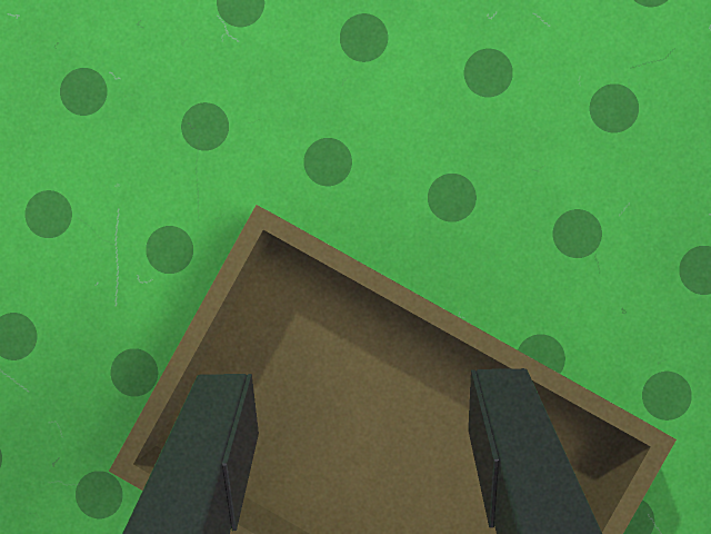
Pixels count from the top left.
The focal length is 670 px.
<question>How far is the tray located at x=369, y=398 from my fingertips?</question>
<answer>Approx. 56mm</answer>
<question>How much space is there between your fingertips and point x=438, y=435?</question>
<answer>Approx. 61mm</answer>
<question>left or right of the gripper, point x=109, y=42?</question>
<answer>Left</answer>
<question>Fingertips to point x=138, y=7: how far?</question>
<answer>Approx. 120mm</answer>
<question>up or down in the picture so the gripper points at point x=109, y=42</question>
<answer>Up</answer>
<question>If we only count the gripper's forward direction, how far is point x=109, y=42 from the fingertips?</question>
<answer>Approx. 86mm</answer>
